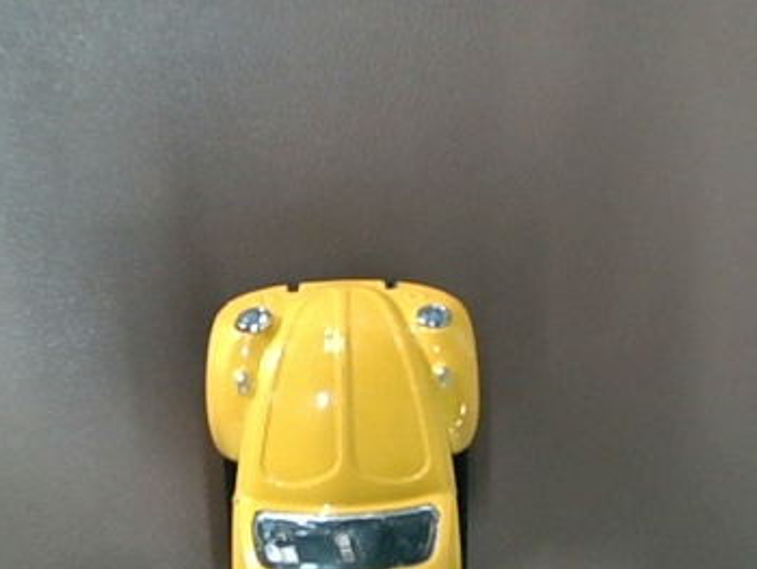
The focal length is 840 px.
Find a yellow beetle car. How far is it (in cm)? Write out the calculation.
Location: (342, 384)
Endpoints: (233, 550), (460, 539)
Span in the image = sqrt((460 - 233)^2 + (550 - 539)^2) = 227 px
Actual span ≈ 3.7 cm
Depth = focal length * actual span / span in the image = 840 * 3.7 / 227 = 13.7 cm
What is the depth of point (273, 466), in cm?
13.3
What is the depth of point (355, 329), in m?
0.14
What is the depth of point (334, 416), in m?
0.13
